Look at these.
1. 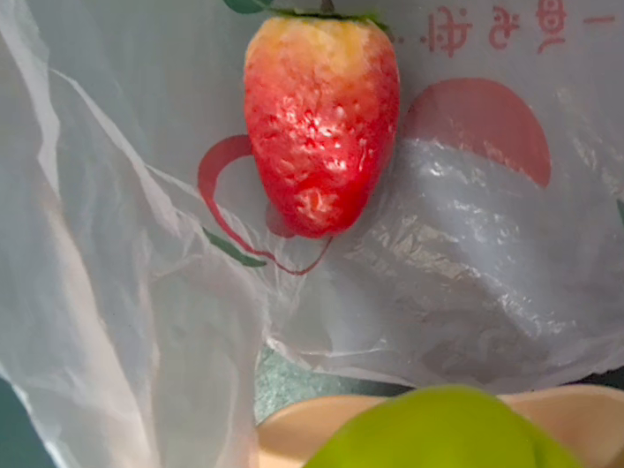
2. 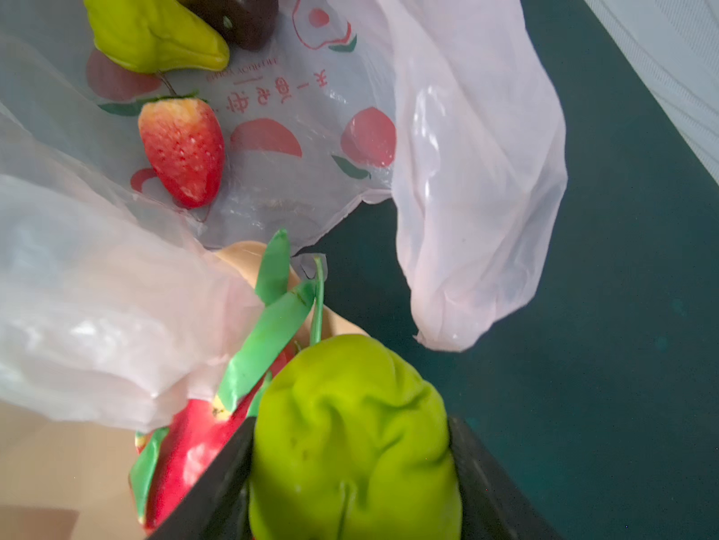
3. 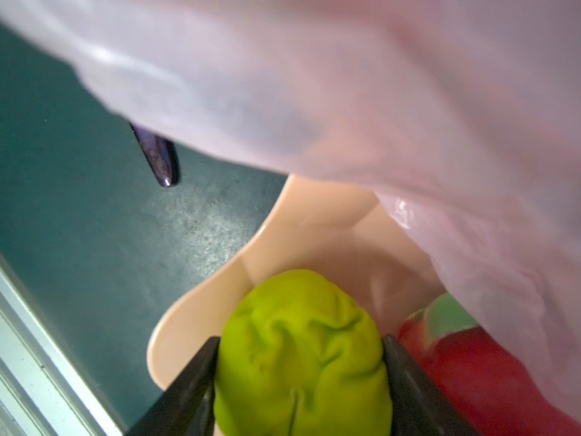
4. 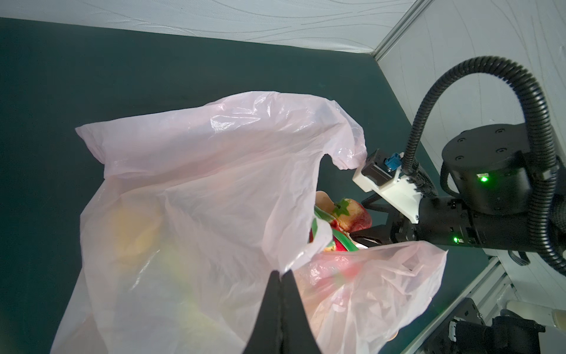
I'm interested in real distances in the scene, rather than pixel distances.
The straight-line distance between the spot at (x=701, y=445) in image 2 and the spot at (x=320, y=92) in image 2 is 491 millimetres.
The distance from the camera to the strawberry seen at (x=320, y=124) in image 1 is 212 millimetres.
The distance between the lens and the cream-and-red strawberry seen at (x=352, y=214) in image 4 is 324 millimetres.
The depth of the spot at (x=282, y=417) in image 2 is 78 millimetres.
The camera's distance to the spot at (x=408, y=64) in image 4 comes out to 671 millimetres.
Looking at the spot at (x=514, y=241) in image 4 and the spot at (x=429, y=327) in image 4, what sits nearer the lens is the spot at (x=514, y=241) in image 4.
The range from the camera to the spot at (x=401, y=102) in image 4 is 711 millimetres.
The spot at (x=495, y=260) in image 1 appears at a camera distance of 225 millimetres.
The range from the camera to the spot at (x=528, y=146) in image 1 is 222 millimetres.
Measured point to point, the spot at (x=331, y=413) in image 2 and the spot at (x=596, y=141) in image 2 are 399 millimetres apart.
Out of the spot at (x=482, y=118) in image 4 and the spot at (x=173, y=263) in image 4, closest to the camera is the spot at (x=173, y=263) in image 4.
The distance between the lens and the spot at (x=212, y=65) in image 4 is 441 millimetres.
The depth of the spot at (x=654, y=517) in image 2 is 301 millimetres.
